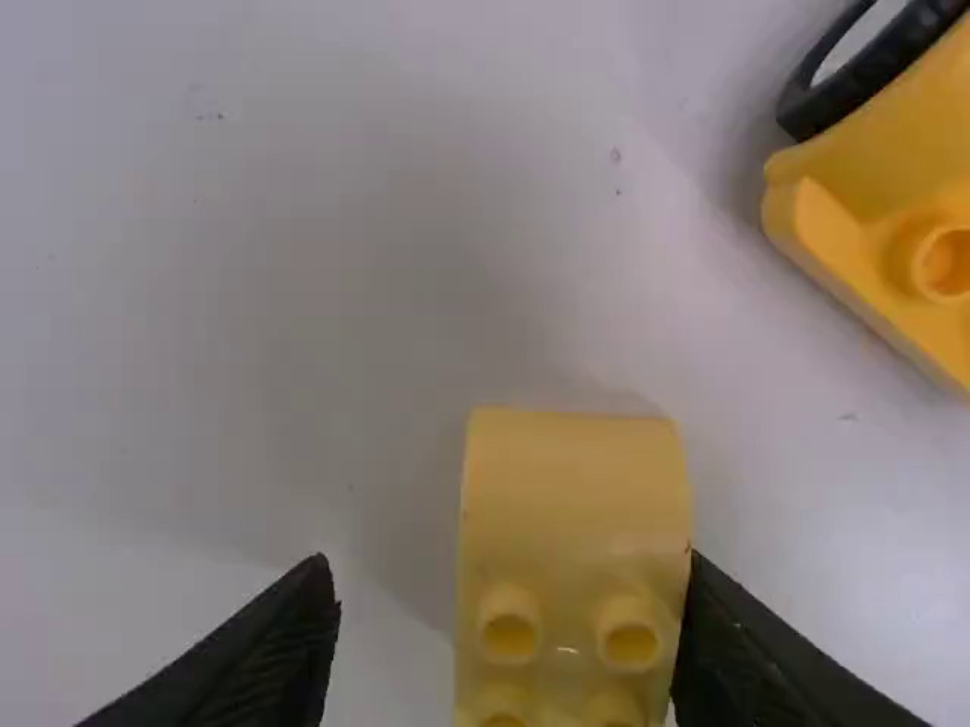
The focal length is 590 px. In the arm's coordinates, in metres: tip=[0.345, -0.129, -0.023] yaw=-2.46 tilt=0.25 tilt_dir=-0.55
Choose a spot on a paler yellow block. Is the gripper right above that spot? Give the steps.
Paler yellow block: pixel (573, 544)
Spot straight below the gripper: (501, 583)
Error right in the picture ≈ 0.010 m
Error up in the picture ≈ 0.017 m
Picture right, in the arm's axes = (cos(yaw), sin(yaw)) = (cos(-2.46), sin(-2.46)) = (-0.777, -0.630)
Picture up, in the arm's axes = (-sin(yaw), cos(yaw)) = (0.630, -0.777)
Move = error right · picture right + error up · picture up = 0.010 · (-0.777, -0.630) + 0.017 · (0.630, -0.777) = (0.003, -0.020) m
Goal = tip + move = (0.345, -0.129) + (0.003, -0.020) = (0.348, -0.149) m
Length of the move = √(0.003² + (-0.020)²) = 0.02022 m
Lined up (within 0.02 m)? 0.02022 ≥ 0.02, so no
